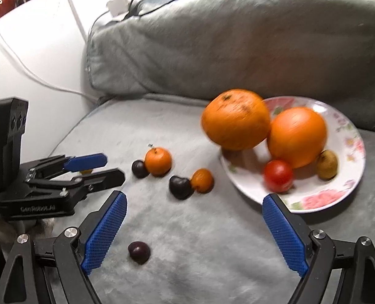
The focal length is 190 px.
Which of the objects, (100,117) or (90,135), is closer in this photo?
(90,135)

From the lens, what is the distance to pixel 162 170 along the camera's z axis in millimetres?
243

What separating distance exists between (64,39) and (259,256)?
1.935ft

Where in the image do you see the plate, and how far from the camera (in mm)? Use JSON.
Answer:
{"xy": [353, 146], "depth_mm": 157}

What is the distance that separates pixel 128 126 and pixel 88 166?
15.6cm

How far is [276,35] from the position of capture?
7.15 inches

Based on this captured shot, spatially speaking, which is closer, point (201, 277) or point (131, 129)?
point (201, 277)

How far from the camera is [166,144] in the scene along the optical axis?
11.52 inches

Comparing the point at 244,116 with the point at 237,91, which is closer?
the point at 244,116

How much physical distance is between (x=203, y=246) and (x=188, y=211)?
4.5 cm

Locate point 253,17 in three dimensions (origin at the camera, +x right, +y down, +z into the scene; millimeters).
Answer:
(81, -165, 178)

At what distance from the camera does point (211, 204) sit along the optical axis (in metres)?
0.201

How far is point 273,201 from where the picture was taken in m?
0.099

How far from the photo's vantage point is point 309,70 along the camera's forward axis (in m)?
0.191

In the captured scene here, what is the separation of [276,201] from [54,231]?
304 mm

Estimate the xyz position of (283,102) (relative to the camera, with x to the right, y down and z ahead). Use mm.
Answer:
(141, -71, 243)

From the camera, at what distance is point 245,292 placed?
0.124m

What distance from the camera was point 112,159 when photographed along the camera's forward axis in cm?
30.8
